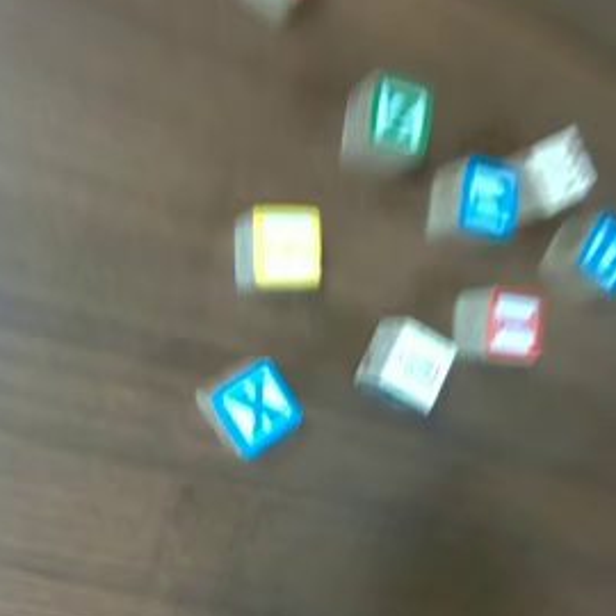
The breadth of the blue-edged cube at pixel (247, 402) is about 3.4 centimeters.
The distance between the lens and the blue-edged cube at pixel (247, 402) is 30.9 centimeters.
